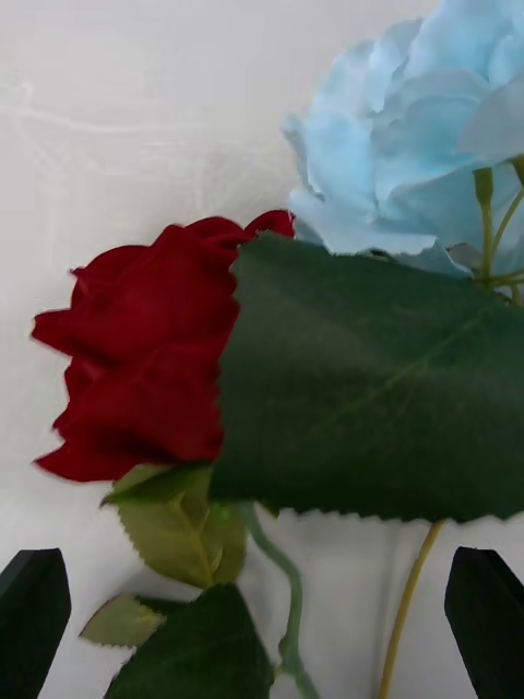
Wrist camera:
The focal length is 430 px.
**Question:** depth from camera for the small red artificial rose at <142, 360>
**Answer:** Approximately 8.7 cm.

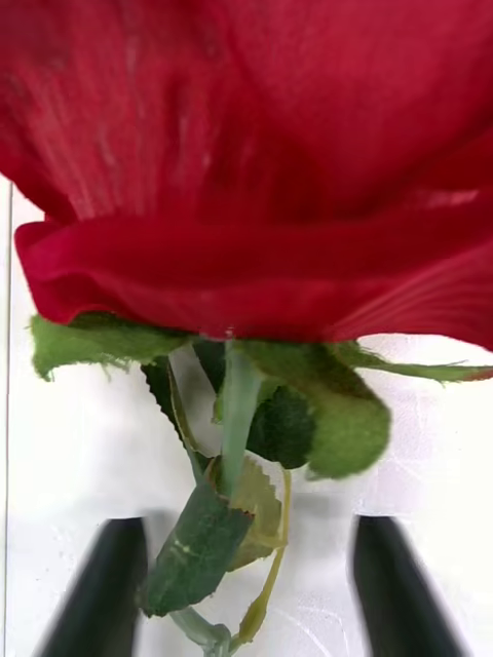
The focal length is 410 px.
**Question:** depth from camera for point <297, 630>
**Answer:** Approximately 11.9 cm.

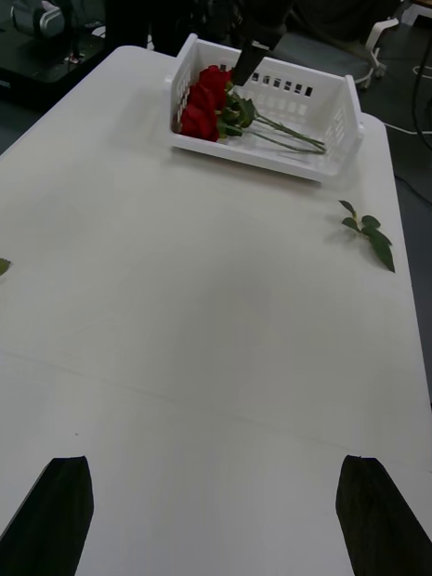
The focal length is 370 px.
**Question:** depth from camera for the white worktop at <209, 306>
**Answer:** Approximately 50.4 cm.

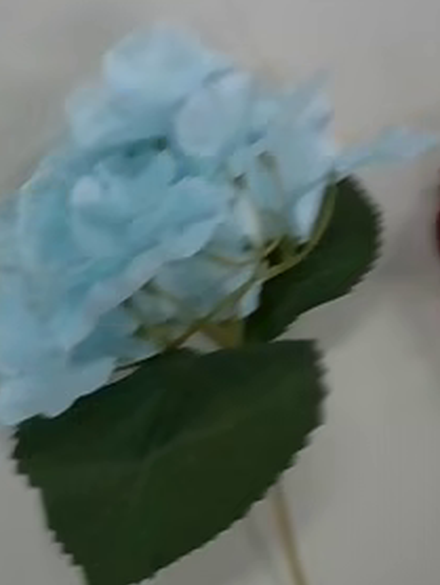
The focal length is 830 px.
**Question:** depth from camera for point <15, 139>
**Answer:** Approximately 31.5 cm.

